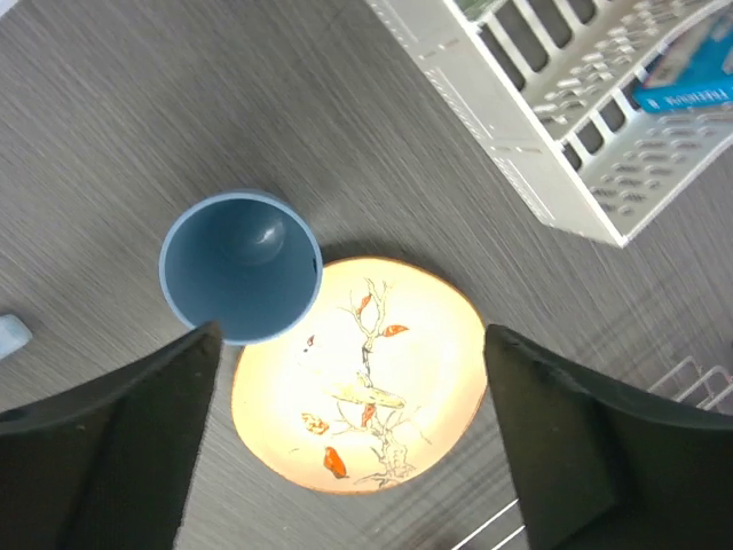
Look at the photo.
closer to the fingers: the dish rack at (538, 75) or the cream floral plate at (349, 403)
A. the cream floral plate
B. the dish rack
A
How far do I shift left or right to line up with the light blue cup at (241, 266)?
A. 8.5cm to the left
B. 8.5cm to the right
A
The light blue cup at (241, 266) — depth?
A. 7.9cm
B. 31.7cm
C. 15.8cm
D. 3.9cm
B
